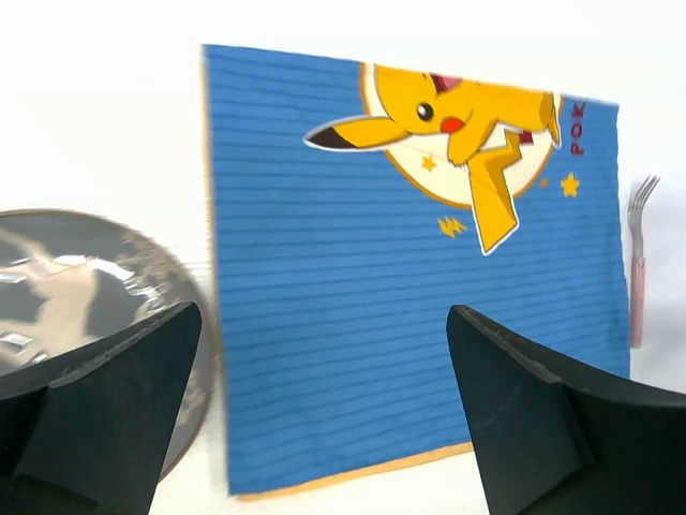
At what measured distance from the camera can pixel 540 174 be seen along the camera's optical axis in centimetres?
46.4

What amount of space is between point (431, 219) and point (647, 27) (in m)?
0.44

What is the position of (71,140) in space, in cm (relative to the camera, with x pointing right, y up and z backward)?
(-19.0, 8.9, -29.5)

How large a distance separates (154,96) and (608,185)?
50.6cm

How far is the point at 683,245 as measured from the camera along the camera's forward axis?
0.56m

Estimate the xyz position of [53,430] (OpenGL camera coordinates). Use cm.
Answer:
(-5.1, -3.0, -7.3)

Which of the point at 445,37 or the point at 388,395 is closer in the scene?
the point at 388,395

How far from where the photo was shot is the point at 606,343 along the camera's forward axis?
489 mm

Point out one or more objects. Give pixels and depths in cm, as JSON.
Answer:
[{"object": "fork", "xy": [639, 274], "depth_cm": 51.9}, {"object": "placemat", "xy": [354, 279], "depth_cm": 37.4}, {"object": "plate", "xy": [75, 279], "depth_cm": 29.1}]

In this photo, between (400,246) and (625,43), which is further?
(625,43)

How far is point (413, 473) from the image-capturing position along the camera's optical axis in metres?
0.40

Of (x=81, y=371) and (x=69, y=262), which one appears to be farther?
(x=69, y=262)

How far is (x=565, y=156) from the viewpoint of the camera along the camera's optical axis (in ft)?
1.57

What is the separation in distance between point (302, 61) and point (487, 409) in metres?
0.34

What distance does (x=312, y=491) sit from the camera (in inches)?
14.03

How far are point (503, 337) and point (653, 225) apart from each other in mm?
569

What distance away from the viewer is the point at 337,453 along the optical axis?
0.36 meters

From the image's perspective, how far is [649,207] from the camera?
1.755ft
